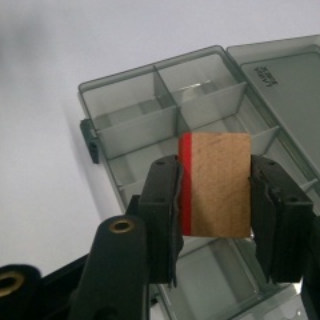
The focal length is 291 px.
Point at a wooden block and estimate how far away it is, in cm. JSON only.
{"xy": [214, 183], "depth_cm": 8.3}
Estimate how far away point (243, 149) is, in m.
0.083
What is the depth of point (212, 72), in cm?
27.8
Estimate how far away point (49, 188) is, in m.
0.228
